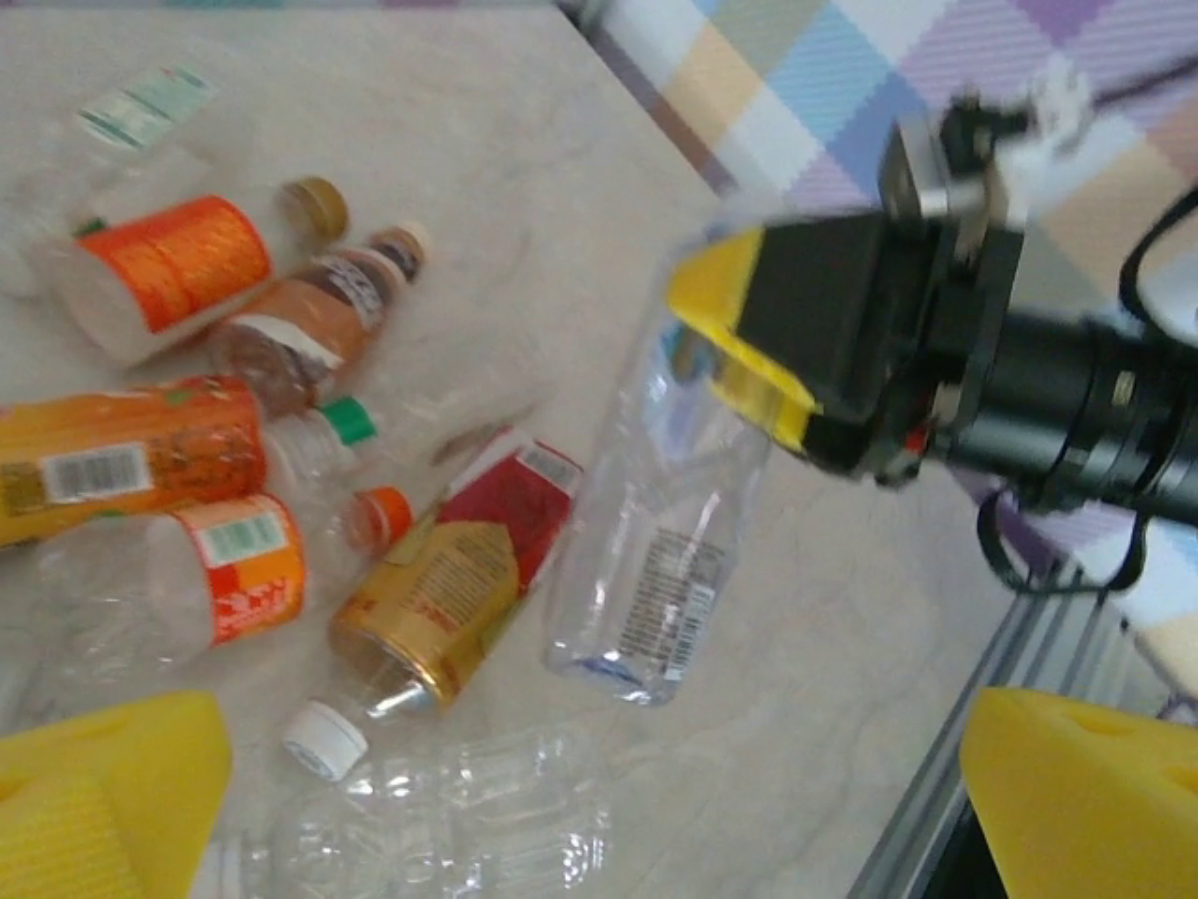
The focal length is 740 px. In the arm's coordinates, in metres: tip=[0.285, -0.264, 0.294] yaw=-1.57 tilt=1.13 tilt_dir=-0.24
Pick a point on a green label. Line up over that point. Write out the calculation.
Green label: pixel (347, 412)
Spot straight below the gripper: (280, 895)
Gap right in the picture: about -0.021 m, ignoring height (the point only appears right of the landing spot because of the viewpoint)
Gap up in the picture: about 0.196 m
Picture right, in the arm's axes = (cos(yaw), sin(yaw)) = (cos(-1.57), sin(-1.57)) = (0.001, -1.000)
Picture up, in the arm's axes = (-sin(yaw), cos(yaw)) = (1.000, 0.001)
Move = gap right * picture right + gap up * picture up = -0.021 * (0.001, -1.000) + 0.196 * (1.000, 0.001) = (0.196, 0.021) m
New position = tip + move = (0.285, -0.264) + (0.196, 0.021) = (0.481, -0.243) m
Length of the move = sqrt(0.196^2 + 0.021^2) = 0.197 m
Lined up already (within 0.02 m)? 0.197 >= 0.02, so no
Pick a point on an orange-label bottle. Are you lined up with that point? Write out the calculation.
Orange-label bottle: pixel (169, 444)
Spot straight below the gripper: (280, 895)
Gap right in the picture: about -0.087 m
Gap up in the picture: about 0.150 m
Picture right, in the arm's axes = (cos(yaw), sin(yaw)) = (cos(-1.57), sin(-1.57)) = (0.001, -1.000)
Picture up, in the arm's axes = (-sin(yaw), cos(yaw)) = (1.000, 0.001)
Move = gap right * picture right + gap up * picture up = -0.087 * (0.001, -1.000) + 0.150 * (1.000, 0.001) = (0.150, 0.087) m
New position = tip + move = (0.285, -0.264) + (0.150, 0.087) = (0.435, -0.177) m
Length of the move = sqrt(0.150^2 + 0.087^2) = 0.173 m
Lined up (within 0.02 m)? 0.173 >= 0.02, so no
